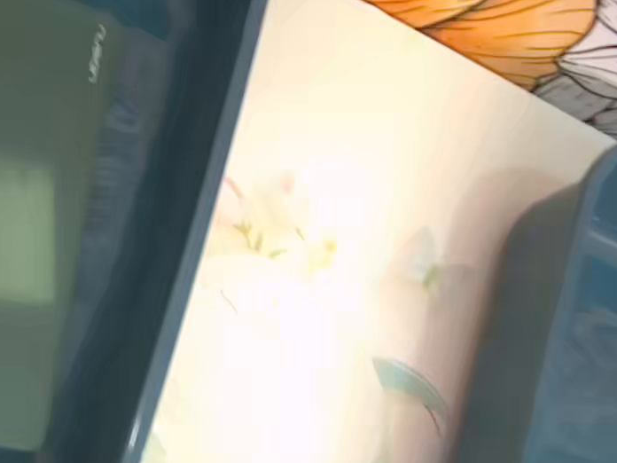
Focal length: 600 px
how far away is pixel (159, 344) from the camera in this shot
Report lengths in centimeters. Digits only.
21.2
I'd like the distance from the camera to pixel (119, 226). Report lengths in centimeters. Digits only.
28.3
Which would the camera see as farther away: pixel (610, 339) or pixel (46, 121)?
pixel (610, 339)
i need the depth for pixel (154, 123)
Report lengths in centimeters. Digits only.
30.4
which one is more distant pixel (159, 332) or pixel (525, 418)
pixel (525, 418)
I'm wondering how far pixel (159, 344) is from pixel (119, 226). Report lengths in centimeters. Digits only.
9.1
